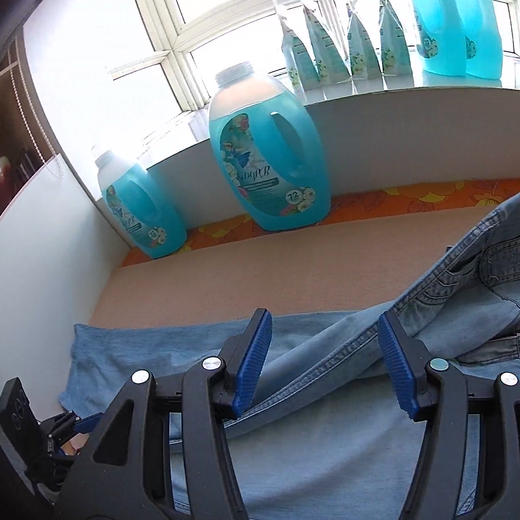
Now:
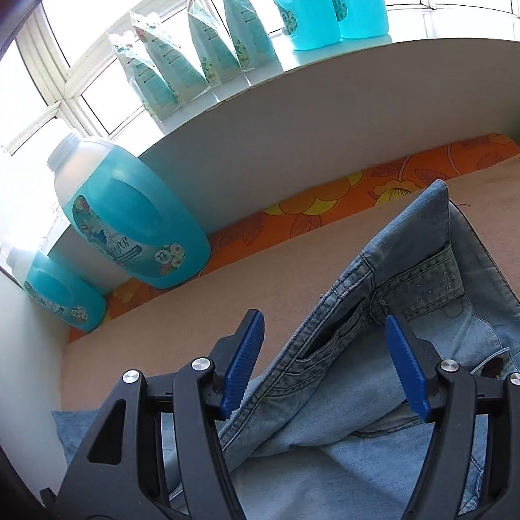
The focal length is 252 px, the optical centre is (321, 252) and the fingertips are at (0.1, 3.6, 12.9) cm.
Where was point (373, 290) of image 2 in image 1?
[486, 248]
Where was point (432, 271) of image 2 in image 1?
out of view
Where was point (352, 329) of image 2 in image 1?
[469, 273]
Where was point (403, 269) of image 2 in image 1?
[506, 238]
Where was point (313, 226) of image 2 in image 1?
[427, 209]
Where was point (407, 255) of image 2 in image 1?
[512, 227]
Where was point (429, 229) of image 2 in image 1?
out of view
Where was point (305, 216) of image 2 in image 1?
[420, 201]
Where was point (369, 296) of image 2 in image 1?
[483, 252]
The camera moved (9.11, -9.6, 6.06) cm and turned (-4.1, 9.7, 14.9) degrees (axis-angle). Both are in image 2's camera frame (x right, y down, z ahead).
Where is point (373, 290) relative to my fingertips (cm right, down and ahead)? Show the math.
Same point in image 1: (486, 248)
Lens distortion: too large to triangulate
Estimated depth ≈ 19.6 cm
Right of the camera = (x - centre x) * depth / focal length = (373 - 321) * 19.6 / 252 = 4.0 cm
Down from the camera = (y - centre y) * depth / focal length = (290 - 252) * 19.6 / 252 = 3.0 cm
Offset = (right, down, depth) - fingertips = (4.0, 3.0, 19.6) - (0.1, 3.6, 12.9) = (3.9, -0.6, 6.7) cm
Is that point where the fingertips would close? no
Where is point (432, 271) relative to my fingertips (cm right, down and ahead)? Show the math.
Same point in image 1: out of view, so can't triangulate
Estimated depth ≈ 20.4 cm
Right of the camera ≈ 9.7 cm
Down from the camera ≈ 1.7 cm
Offset = (right, down, depth) - fingertips = (9.7, 1.7, 20.4) - (0.1, 3.6, 12.9) = (9.6, -1.9, 7.5) cm
Is that point where the fingertips would close? no
